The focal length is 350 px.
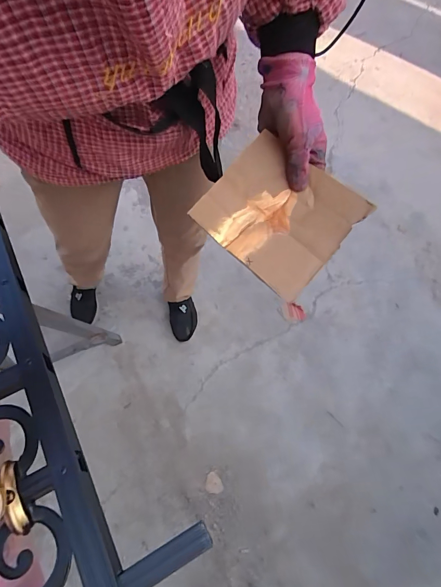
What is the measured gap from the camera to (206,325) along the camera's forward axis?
3.744 ft

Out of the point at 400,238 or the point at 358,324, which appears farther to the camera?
the point at 400,238

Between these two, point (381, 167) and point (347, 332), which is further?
point (381, 167)

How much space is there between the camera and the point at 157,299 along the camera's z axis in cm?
117.3

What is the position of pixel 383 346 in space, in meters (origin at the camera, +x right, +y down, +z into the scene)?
(0.506, 0.164, 1.101)

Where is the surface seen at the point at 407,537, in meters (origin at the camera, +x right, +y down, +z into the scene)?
(0.481, 0.627, 0.908)

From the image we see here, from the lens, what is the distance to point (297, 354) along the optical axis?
3.588ft

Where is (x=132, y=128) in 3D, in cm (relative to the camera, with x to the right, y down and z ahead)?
(-10.1, -19.0, 40.7)

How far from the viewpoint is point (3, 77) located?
0.247 meters

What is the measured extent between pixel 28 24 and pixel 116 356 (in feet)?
3.199

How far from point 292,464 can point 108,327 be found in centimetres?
68.5

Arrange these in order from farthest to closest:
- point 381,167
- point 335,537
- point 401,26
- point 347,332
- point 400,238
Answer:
1. point 401,26
2. point 381,167
3. point 400,238
4. point 347,332
5. point 335,537

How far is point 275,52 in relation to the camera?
37.3 cm

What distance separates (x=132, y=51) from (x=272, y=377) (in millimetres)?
936

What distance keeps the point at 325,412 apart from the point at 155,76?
95.8 centimetres

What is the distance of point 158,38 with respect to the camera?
24.2cm

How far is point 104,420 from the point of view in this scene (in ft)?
3.329

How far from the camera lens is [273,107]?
1.233ft

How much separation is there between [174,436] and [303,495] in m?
0.379

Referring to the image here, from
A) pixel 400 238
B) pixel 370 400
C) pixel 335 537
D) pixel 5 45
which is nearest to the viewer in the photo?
pixel 5 45

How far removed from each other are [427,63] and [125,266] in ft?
5.725

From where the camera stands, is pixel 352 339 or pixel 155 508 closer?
pixel 155 508

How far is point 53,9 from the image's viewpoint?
0.222m
